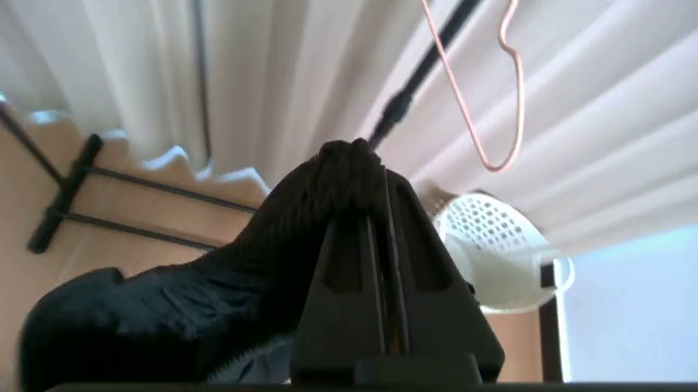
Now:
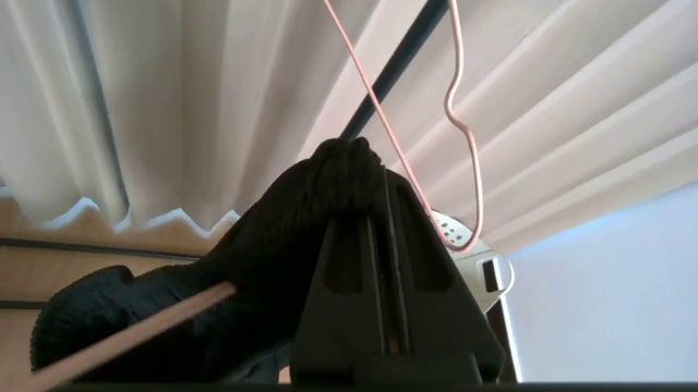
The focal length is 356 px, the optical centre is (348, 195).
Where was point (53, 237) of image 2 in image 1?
[149, 177]
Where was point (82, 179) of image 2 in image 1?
[177, 128]
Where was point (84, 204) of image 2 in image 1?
[176, 151]
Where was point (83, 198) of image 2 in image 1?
[175, 146]
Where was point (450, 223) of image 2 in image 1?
[509, 212]
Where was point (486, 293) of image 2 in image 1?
[540, 290]
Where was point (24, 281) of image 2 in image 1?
[125, 209]
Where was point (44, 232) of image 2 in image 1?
[142, 172]
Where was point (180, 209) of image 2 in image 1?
[252, 168]
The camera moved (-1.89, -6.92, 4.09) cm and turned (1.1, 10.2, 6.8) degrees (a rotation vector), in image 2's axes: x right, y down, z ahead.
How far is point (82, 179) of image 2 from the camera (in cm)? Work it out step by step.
In image 1: (177, 128)
Lens distortion: small
Corrected for the turn = (177, 128) rotated by (-1.1, -10.2, -6.8) degrees = (84, 155)
Disparity in y = 155 − 179 = -24 px
Pixels from centre = 155 − 195 = -40 px
Depth = (focal length × move down − pixels from centre × move ahead) / disparity = (356 × (-6.92) − (-40) × 4.09) / (-24) = (-2463.52 − (-163.6)) / (-24) = -2299.92 / (-24) = 95.8 cm
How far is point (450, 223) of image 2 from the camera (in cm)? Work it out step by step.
In image 1: (509, 212)
Lens distortion: small
Corrected for the turn = (509, 212) rotated by (-1.1, -10.2, -6.8) degrees = (439, 203)
Disparity in y = 203 − 223 = -20 px
Pixels from centre = 203 − 195 = 8 px
Depth = (focal length × move down − pixels from centre × move ahead) / disparity = (356 × (-6.92) − 8 × 4.09) / (-20) = (-2463.52 − 32.72) / (-20) = -2496.24 / (-20) = 124.8 cm
